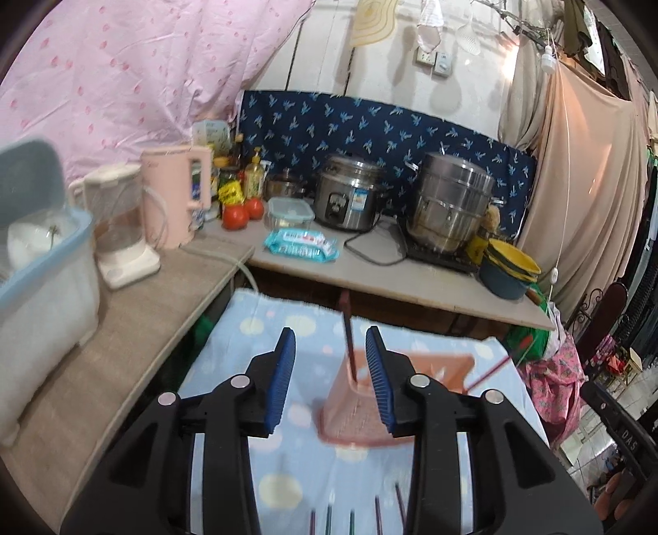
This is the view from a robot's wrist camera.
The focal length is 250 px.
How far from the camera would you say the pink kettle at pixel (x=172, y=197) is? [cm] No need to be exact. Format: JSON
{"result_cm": 49}
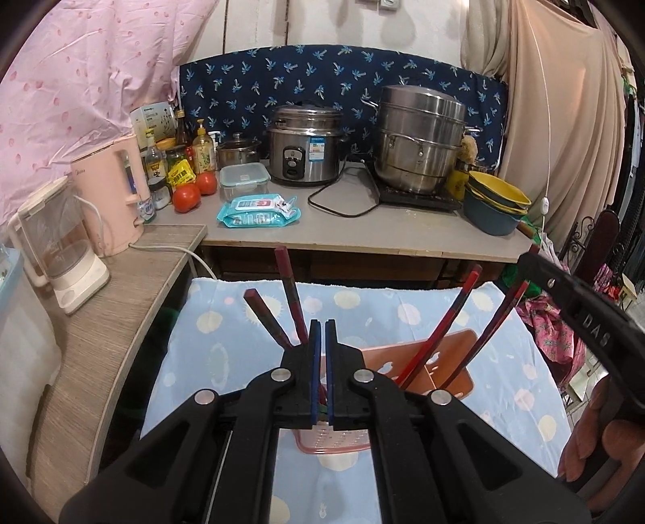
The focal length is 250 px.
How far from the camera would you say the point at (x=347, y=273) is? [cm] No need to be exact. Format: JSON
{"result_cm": 71}
